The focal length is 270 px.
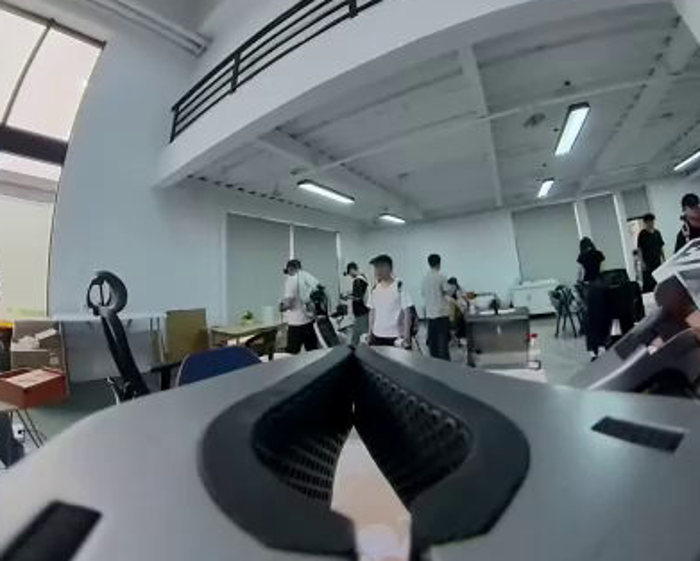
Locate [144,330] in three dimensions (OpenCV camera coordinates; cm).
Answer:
(-238.4, 69.4, 279.3)

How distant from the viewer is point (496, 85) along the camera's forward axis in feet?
5.662

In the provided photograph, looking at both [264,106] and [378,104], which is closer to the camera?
[264,106]

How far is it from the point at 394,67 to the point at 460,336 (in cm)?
402.1

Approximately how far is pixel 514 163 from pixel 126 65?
583.6 cm

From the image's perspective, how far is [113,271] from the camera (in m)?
2.569

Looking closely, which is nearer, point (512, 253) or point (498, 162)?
point (498, 162)

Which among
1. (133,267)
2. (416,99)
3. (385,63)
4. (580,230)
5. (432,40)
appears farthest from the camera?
(580,230)

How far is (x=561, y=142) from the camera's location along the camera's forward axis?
2.163 m

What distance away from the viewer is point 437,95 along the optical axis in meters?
1.895

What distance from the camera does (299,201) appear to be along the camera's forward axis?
4.955m

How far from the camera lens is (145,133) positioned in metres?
2.669

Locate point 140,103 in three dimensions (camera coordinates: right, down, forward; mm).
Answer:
(-2823, -2174, 2511)

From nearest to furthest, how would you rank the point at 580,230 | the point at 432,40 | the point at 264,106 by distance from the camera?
the point at 432,40 → the point at 264,106 → the point at 580,230

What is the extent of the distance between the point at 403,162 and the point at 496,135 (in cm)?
123.9

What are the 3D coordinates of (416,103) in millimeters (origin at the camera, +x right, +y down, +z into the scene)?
(603, -1547, 2011)

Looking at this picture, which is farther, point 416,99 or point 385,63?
point 416,99

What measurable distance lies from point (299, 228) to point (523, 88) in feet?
14.743

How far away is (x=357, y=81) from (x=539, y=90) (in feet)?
5.849

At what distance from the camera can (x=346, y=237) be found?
6431 millimetres

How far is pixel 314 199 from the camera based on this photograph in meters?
4.946

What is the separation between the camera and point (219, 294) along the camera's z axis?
12.526ft

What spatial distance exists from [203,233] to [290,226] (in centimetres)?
189.2
